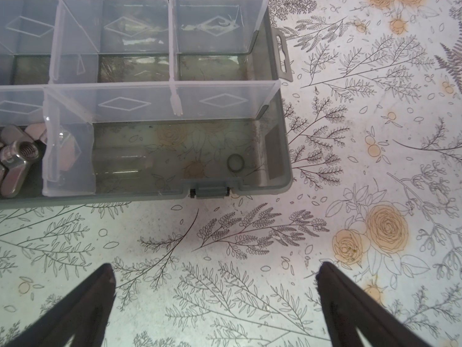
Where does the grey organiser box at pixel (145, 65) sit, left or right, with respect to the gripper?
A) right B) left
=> B)
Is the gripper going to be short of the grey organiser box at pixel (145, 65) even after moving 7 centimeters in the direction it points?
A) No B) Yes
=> B)
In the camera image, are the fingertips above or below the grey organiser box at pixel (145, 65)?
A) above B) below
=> B)
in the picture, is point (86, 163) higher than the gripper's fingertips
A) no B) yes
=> B)
